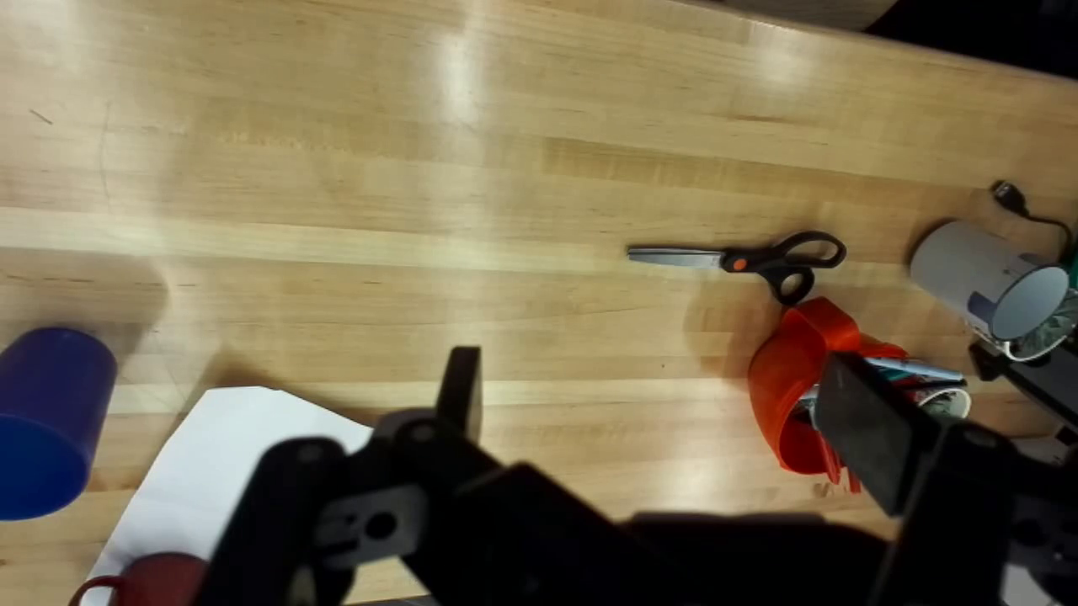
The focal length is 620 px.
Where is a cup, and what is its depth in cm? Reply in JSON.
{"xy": [57, 364], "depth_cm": 37.4}
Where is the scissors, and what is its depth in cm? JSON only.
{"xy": [769, 262], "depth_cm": 51.0}
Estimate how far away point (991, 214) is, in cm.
56.9
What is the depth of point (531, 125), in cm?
41.2
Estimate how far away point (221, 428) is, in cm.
46.1
